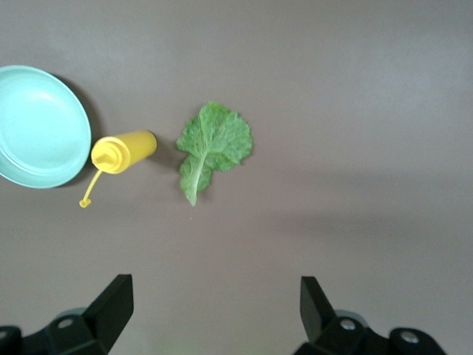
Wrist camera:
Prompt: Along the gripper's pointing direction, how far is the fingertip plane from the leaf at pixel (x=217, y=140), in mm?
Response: about 327 millimetres

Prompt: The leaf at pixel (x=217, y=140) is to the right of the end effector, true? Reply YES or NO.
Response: NO

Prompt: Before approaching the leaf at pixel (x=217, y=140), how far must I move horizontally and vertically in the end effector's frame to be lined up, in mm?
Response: left by 21 millimetres, up by 87 millimetres

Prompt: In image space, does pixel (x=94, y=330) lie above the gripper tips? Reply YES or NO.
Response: NO

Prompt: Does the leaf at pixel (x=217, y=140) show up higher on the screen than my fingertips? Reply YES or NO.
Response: YES

